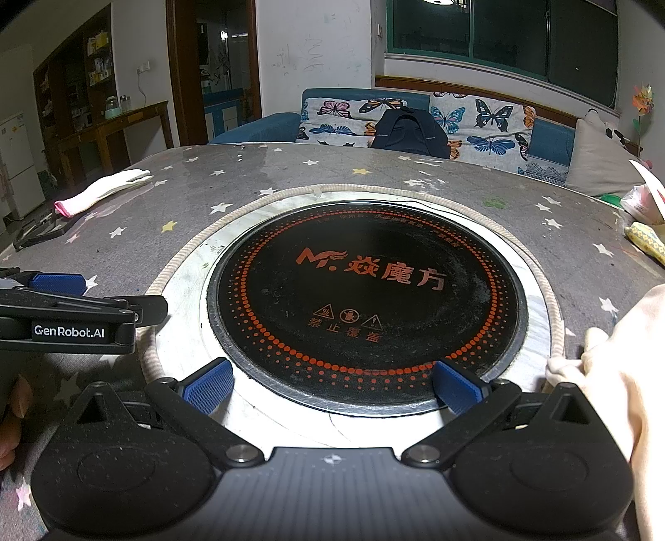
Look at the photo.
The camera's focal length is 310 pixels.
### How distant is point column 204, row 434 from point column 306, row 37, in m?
2.20

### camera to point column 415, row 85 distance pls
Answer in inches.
68

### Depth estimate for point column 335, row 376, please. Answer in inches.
6

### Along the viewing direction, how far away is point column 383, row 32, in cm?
170

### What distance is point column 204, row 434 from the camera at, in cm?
6

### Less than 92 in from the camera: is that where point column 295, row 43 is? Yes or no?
Yes

